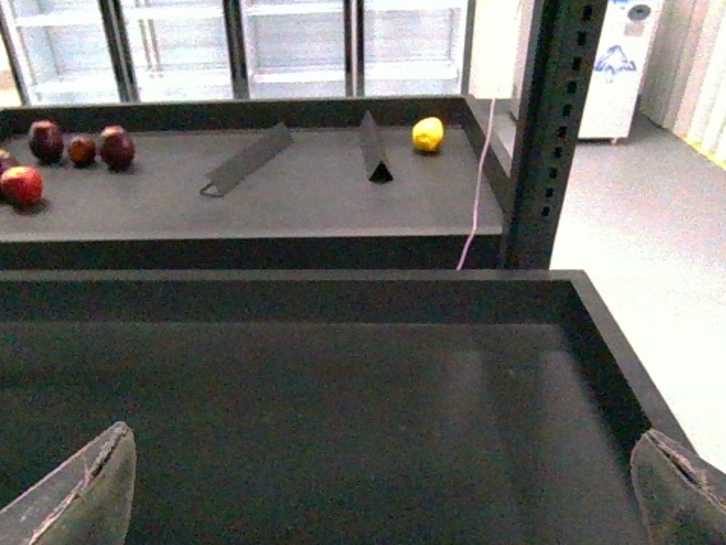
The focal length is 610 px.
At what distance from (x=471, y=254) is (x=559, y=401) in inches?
10.73

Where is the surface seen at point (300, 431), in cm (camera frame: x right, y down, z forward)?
(-6.7, 17.2, 64.2)

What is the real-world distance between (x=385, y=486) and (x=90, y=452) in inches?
20.99

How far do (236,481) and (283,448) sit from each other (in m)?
0.063

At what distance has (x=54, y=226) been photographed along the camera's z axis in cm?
105.6

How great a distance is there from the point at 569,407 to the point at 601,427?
0.133 ft

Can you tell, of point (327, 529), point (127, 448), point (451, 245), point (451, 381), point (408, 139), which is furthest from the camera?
point (408, 139)

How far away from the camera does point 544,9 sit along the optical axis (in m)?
0.693

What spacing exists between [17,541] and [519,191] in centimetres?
78.8

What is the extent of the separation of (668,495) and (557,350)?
71.4cm

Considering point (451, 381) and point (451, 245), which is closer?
point (451, 381)

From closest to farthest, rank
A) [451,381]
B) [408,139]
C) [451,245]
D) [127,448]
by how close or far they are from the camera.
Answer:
[127,448] < [451,381] < [451,245] < [408,139]

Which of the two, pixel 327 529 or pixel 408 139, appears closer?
pixel 327 529

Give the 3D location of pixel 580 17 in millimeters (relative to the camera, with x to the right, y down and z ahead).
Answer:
(235, -275, 684)

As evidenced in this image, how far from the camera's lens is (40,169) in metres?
1.304

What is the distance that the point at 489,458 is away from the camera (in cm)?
61.3

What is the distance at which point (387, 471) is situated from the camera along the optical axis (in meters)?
0.598

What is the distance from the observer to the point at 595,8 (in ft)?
2.234

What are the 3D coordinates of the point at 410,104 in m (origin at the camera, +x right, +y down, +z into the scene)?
(0.113, -0.409, 1.515)

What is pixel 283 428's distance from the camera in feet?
2.118

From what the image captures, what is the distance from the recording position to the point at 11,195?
112.7 cm

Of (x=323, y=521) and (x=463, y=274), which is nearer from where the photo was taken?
(x=323, y=521)

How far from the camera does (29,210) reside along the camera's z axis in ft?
3.653
